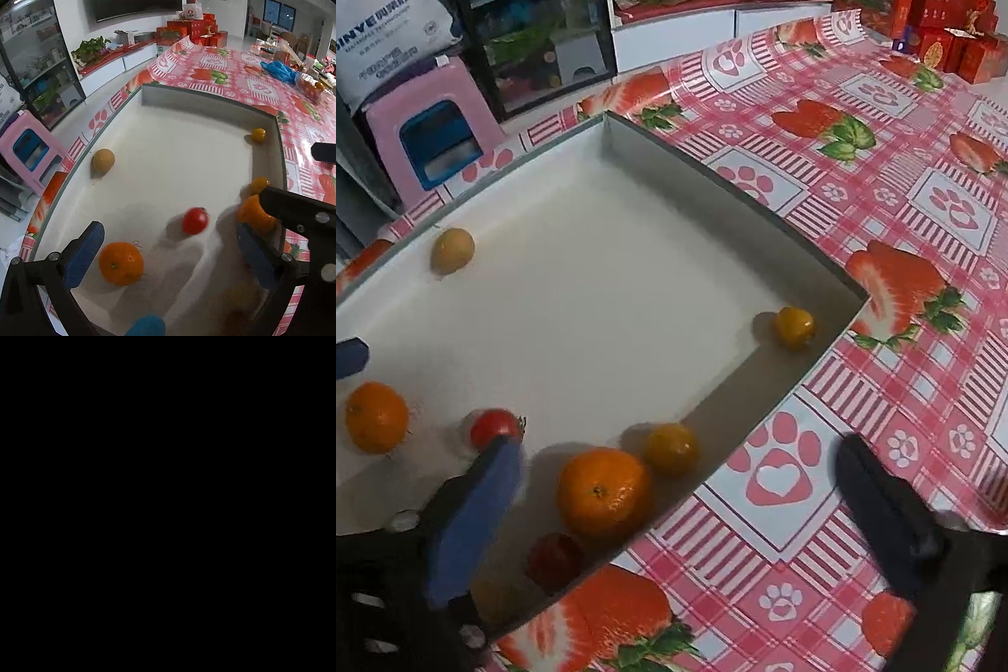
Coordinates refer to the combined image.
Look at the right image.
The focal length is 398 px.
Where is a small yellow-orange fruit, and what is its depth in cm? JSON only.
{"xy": [671, 448], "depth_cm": 15.6}
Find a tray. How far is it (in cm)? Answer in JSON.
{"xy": [737, 209], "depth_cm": 21.1}
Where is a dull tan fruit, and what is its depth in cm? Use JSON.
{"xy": [451, 249], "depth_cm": 21.1}
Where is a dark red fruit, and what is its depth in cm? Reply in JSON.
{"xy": [555, 559], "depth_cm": 13.6}
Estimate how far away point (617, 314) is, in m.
0.209
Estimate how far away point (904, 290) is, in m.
0.214
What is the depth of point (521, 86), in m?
1.158
